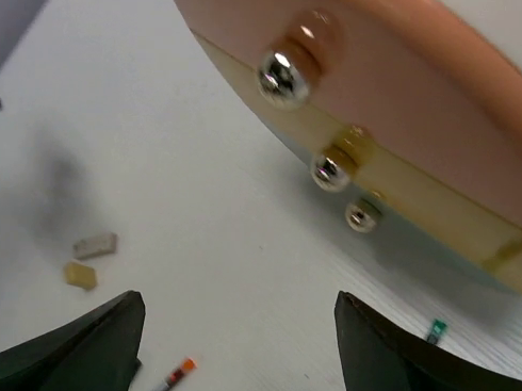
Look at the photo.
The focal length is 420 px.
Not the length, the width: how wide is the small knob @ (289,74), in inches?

~0.8 inches

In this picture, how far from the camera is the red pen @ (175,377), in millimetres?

~373 millimetres

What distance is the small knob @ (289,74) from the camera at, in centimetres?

~14.0 centimetres

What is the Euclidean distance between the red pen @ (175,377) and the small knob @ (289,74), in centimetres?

~30.0 centimetres

